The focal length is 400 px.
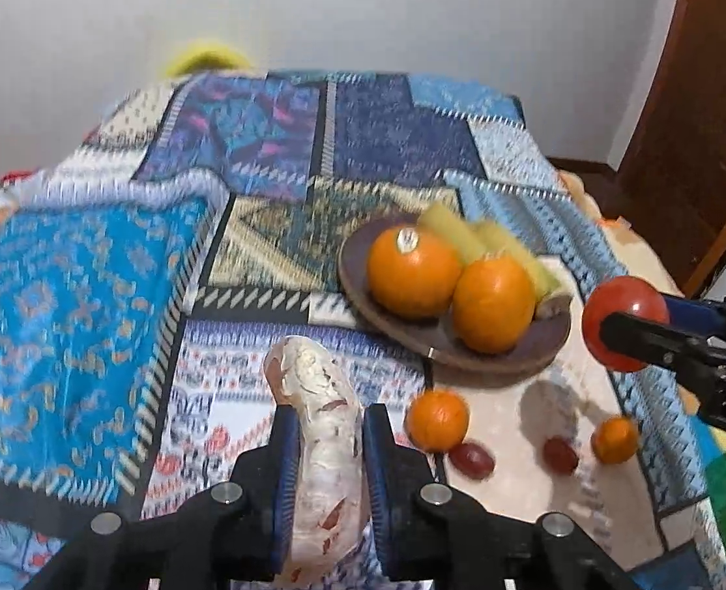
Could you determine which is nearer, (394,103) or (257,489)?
(257,489)

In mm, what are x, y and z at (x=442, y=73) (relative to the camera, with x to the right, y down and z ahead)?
(311, -834, 1326)

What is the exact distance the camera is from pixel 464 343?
0.892 ft

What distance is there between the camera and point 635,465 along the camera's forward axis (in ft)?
0.750

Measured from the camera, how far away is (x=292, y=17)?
103.0cm

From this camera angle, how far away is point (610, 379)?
283 millimetres

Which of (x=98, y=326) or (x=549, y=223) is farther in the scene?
(x=549, y=223)

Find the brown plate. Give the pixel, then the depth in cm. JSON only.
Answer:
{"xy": [506, 360], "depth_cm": 25.2}

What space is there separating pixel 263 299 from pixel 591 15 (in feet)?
6.260

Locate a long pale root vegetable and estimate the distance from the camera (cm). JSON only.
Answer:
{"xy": [317, 436], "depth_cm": 11.6}

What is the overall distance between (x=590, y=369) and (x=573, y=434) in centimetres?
6.9

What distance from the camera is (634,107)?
1.636m

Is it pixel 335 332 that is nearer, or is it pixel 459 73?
pixel 335 332

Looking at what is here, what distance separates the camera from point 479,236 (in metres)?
0.335

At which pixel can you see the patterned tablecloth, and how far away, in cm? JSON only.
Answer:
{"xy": [60, 312], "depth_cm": 21.4}

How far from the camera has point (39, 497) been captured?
15.8cm

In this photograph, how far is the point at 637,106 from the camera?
63.54 inches

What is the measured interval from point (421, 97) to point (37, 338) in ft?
1.872

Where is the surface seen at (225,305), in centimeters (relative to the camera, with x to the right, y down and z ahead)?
(-9.7, 0.7, 27.3)

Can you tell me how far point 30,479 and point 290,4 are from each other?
1318 millimetres
